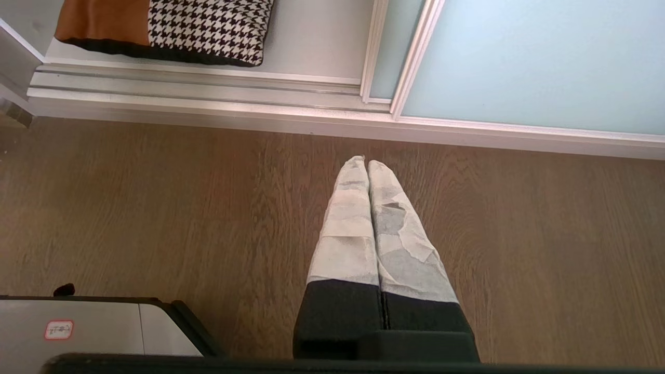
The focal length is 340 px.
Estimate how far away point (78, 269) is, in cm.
69.1
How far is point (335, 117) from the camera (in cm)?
76.1
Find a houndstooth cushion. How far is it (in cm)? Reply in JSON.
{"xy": [215, 27], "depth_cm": 68.3}
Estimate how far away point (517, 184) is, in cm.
81.0
